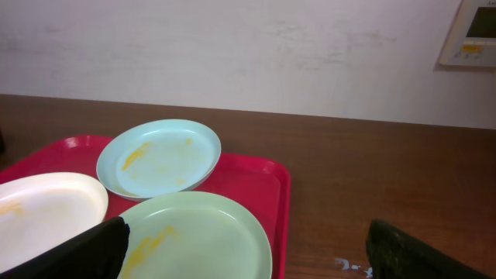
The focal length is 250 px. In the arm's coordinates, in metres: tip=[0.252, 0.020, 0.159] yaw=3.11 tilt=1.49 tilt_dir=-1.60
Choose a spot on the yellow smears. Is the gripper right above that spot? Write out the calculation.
Yellow smears: pixel (131, 159)
Spot straight below the gripper: below the picture
Offset right in the picture: about -0.185 m
Offset up in the picture: about 0.272 m
Picture right, in the arm's axes = (cos(yaw), sin(yaw)) = (cos(3.11), sin(3.11)) = (-1.000, 0.032)
Picture up, in the arm's axes = (-sin(yaw), cos(yaw)) = (-0.032, -1.000)
Move = offset right * picture right + offset up * picture up = -0.185 * (-1.000, 0.032) + 0.272 * (-0.032, -1.000) = (0.176, -0.278) m
Goal = tip + move = (0.252, 0.020) + (0.176, -0.278) = (0.428, -0.258) m
Distance to move = sqrt(0.176^2 + (-0.278)^2) = 0.329 m
Lined up (within 0.02 m)? 0.329 >= 0.02, so no
